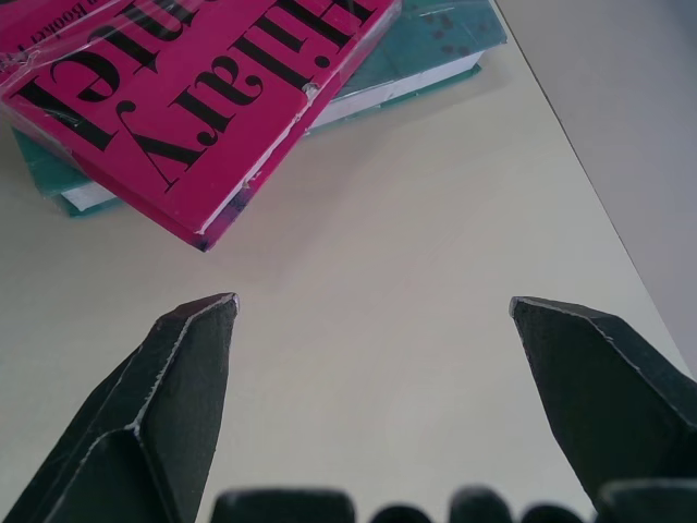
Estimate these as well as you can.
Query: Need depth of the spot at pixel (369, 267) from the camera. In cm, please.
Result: It's 23.1 centimetres away.
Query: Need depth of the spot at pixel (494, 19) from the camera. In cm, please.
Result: It's 24.4 centimetres away.
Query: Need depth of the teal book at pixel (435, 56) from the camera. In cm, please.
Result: It's 23.0 centimetres away.
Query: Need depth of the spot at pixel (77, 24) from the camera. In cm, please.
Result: It's 16.2 centimetres away.
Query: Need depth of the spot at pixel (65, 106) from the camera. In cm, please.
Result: It's 15.2 centimetres away.
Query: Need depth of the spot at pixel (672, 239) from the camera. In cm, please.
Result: It's 27.8 centimetres away.
